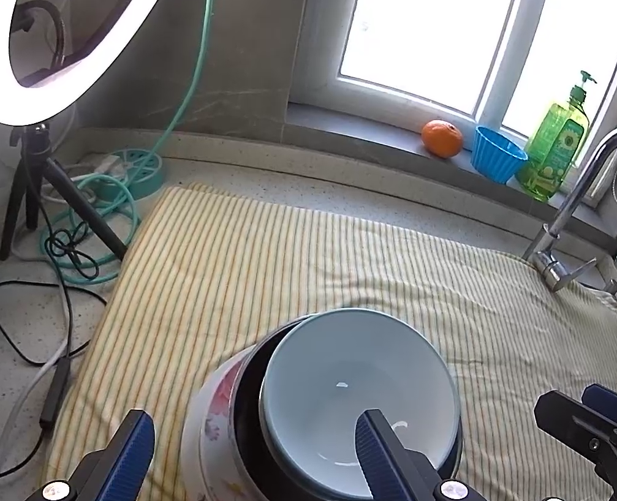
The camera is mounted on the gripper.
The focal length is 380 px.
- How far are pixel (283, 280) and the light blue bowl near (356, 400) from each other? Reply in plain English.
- Roughly 8.3in.
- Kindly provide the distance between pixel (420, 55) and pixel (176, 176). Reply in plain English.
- Around 19.8in, point to point.
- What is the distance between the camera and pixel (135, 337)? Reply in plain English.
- The depth is 12.0in.
